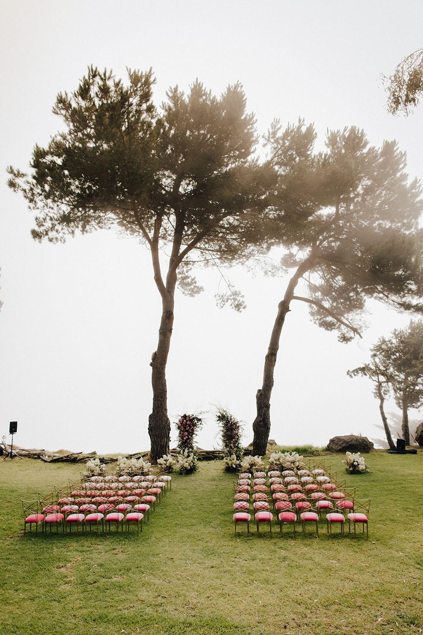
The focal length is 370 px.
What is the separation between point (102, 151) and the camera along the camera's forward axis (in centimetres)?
1087

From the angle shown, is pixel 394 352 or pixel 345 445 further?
pixel 394 352

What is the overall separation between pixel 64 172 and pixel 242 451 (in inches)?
411

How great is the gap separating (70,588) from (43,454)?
10854mm

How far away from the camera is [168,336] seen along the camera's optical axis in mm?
13008

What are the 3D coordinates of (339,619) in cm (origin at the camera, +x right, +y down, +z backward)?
(145, 342, -424)

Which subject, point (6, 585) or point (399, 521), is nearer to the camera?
point (6, 585)

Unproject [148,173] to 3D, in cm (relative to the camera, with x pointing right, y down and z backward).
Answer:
(-187, -425, -1107)

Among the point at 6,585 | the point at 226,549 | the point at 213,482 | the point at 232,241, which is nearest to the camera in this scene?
the point at 6,585

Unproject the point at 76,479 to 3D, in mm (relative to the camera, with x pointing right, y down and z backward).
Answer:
(-3881, 4661, -10781)

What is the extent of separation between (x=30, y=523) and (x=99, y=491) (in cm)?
158

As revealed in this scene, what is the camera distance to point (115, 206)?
11.9 metres

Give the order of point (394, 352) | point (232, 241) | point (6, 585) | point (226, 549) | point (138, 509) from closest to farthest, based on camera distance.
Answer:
point (6, 585) → point (226, 549) → point (138, 509) → point (232, 241) → point (394, 352)

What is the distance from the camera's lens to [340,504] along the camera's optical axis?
716cm

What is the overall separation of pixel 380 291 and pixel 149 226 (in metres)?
8.83

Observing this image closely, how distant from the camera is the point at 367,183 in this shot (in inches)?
554

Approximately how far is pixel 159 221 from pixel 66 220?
124 inches

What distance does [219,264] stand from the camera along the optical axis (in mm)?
15250

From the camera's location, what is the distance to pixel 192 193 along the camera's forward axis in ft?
41.8

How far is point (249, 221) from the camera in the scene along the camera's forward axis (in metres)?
13.2

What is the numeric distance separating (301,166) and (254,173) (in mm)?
1691

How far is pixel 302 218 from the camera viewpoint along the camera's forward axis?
40.9 ft

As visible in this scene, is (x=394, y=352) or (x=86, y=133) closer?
(x=86, y=133)
